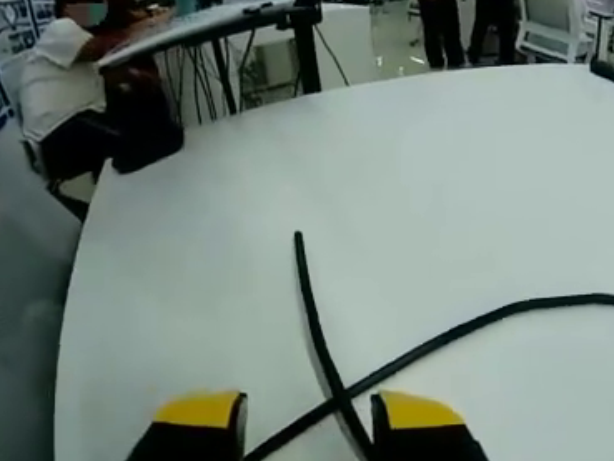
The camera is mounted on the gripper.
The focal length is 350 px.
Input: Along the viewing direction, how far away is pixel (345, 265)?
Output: Pixel (345, 265) sits about 23.7 centimetres away.
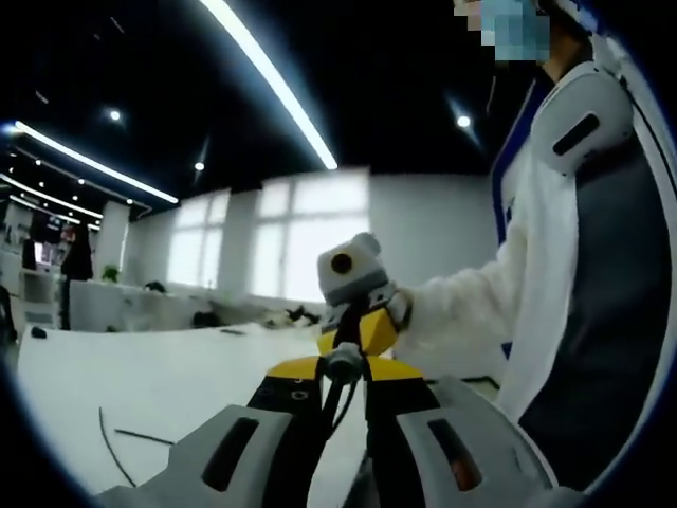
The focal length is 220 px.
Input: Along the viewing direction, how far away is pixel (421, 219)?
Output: Pixel (421, 219) sits about 259.7 centimetres away.
